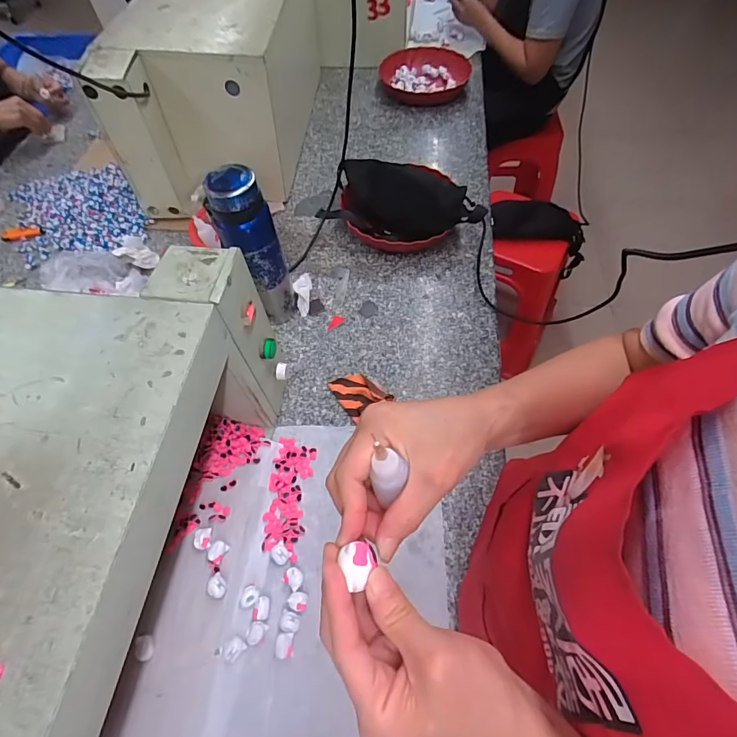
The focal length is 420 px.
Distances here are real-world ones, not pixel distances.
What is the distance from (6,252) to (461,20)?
4.510ft

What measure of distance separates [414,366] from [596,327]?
1266 mm

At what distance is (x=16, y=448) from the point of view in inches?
13.49

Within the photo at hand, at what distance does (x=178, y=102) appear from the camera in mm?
741

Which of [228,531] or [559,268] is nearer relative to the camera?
[228,531]

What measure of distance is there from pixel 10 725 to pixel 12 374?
269 mm

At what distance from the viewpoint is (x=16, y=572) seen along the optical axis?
0.970ft

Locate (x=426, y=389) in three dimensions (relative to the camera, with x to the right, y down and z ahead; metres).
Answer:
(0.095, 0.034, 0.687)

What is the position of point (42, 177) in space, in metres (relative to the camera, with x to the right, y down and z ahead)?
(-0.783, -0.459, 0.998)

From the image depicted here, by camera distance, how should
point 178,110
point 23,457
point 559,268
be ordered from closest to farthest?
point 23,457, point 178,110, point 559,268

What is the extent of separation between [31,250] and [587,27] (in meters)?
1.563

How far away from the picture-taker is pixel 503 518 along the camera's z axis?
0.417m

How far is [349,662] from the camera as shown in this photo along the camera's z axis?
8.44 inches

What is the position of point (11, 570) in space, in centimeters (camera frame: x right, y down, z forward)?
(-25.3, 14.3, 29.6)

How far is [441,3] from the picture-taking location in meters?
1.393

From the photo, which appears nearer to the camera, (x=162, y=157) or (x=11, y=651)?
(x=11, y=651)

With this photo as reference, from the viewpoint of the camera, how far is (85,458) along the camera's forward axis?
1.102ft

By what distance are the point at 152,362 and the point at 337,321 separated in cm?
40.9

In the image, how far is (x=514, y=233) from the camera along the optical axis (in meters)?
1.189

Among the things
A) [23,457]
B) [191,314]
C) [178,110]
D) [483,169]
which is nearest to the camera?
[23,457]

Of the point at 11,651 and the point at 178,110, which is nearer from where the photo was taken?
the point at 11,651

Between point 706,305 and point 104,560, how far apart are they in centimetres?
45.5

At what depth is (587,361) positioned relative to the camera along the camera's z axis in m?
0.361
